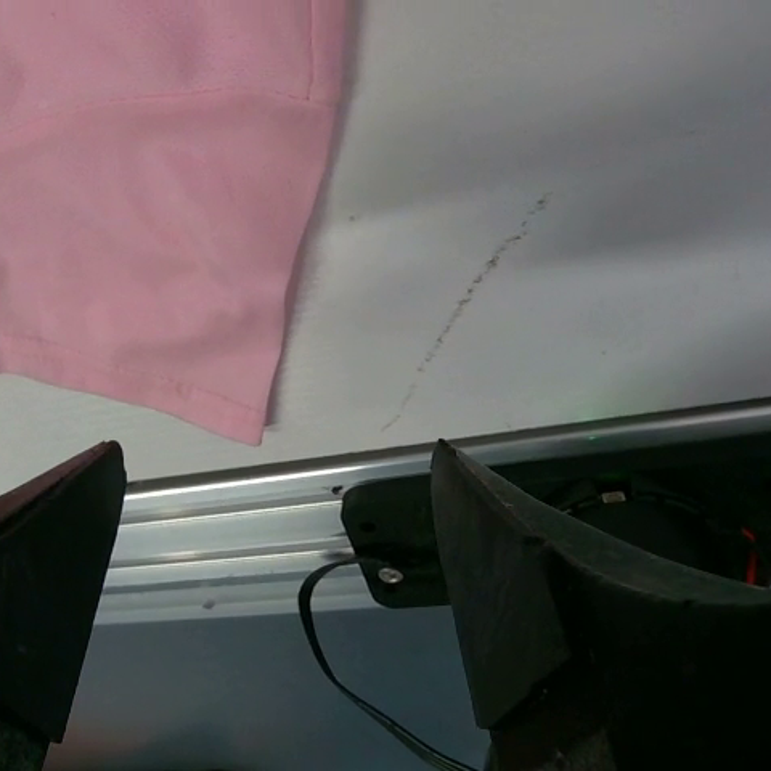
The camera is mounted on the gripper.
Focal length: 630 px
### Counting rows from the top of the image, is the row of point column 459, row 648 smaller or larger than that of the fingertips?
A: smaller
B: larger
B

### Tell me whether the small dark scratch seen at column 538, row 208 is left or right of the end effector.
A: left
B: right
B

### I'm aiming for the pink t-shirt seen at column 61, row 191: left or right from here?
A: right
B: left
B

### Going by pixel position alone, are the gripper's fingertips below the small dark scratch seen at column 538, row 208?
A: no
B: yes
B

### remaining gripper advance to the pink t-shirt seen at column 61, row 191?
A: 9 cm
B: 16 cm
A

